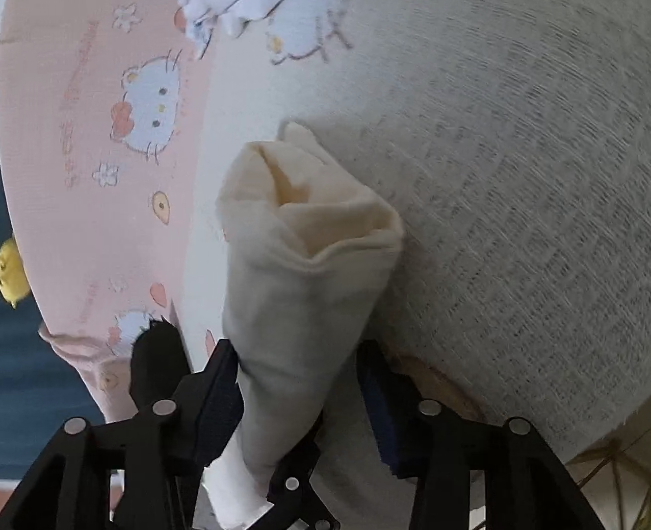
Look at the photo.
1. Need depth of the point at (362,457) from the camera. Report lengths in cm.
13.3 cm
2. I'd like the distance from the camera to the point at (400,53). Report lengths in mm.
87 mm
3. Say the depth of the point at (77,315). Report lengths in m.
0.528 m
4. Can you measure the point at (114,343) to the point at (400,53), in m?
0.810 m
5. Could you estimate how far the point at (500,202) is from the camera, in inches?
2.8 in
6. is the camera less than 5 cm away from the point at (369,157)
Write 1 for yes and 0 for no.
0
